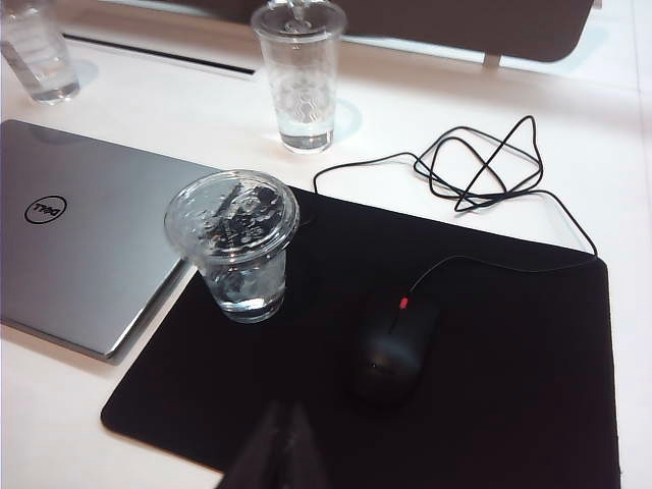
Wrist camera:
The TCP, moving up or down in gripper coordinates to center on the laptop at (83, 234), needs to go 147 millimetres down.
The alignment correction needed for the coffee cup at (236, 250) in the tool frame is 61 millimetres left and 88 millimetres down.
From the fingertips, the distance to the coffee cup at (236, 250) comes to 231 millimetres.
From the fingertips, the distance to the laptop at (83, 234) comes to 425 millimetres.
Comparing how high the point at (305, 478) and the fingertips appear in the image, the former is lower.
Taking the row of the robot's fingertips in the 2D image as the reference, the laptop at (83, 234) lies above it.
